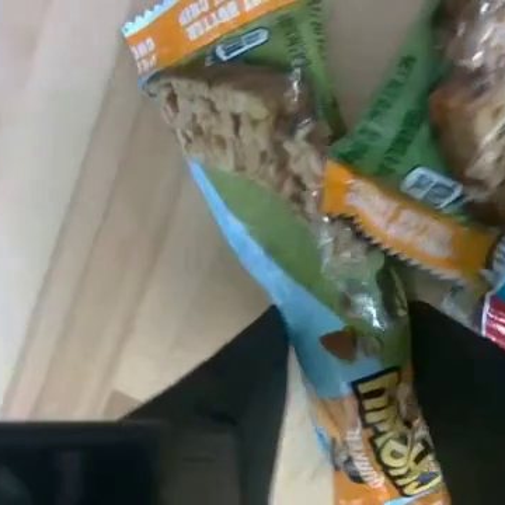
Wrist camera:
1. Describe the move, relative to the hand, that would put the fingertips at the multicoloured bar @ (x=275, y=183). Answer in a sentence.
The fingertips need to go 1.8 centimeters left, 3.8 centimeters up and 1.3 centimeters back.
